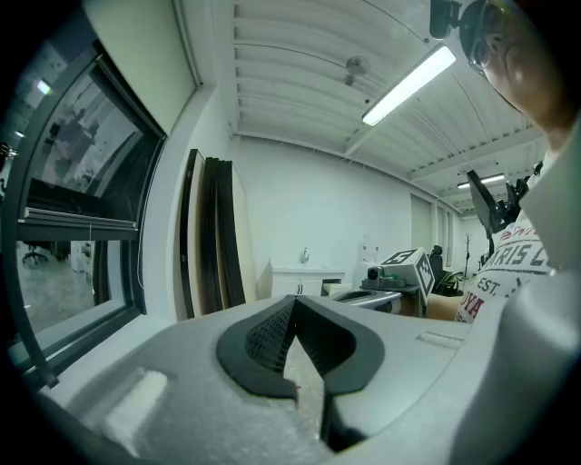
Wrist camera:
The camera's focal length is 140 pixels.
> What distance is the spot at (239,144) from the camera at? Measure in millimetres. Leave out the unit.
1966
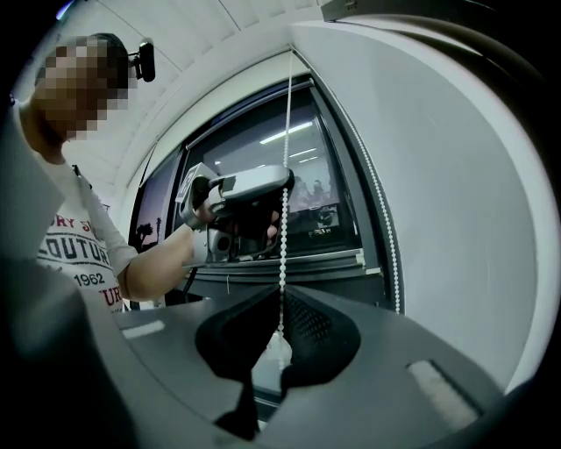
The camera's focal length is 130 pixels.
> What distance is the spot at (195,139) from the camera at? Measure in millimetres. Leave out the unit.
634
